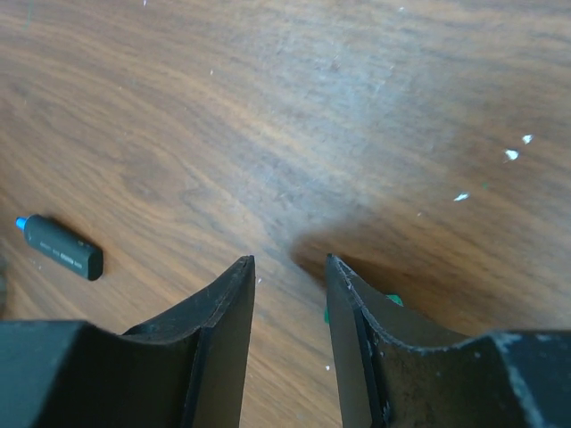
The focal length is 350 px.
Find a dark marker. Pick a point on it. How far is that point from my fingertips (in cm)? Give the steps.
Where the fingertips would meet: at (289, 261), depth ~ 14.9 cm
Dark marker: at (48, 236), depth ~ 24.8 cm
Ahead = object depth - fingertip depth = 24.8 - 14.9 = 9.9 cm
Right of the fingertips ~ -17.3 cm
Down from the fingertips ~ -0.6 cm
Straight-line distance = sqrt(ahead**2 + right**2 + down**2) = sqrt(9.9**2 + (-17.3)**2 + (-0.6)**2) = 19.9 cm
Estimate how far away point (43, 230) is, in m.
0.251
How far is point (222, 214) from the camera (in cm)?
17.9
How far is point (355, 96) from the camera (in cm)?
13.3
